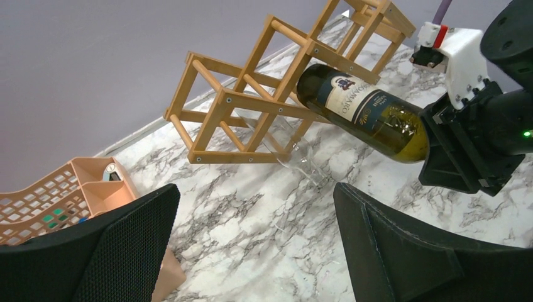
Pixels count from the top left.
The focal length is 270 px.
<question>Name the horizontal side of the light wooden wine rack at (378, 17), as seen in the picture, where the gripper is.</question>
<answer>left</answer>
<question>If the bottle at (378, 117) were slid to the light wooden wine rack at (378, 17), which way would it move in the image, down or up?</question>
<answer>up</answer>
<question>Would moving right or moving left take the gripper toward the bottle at (378, 117)?</question>
<answer>right</answer>
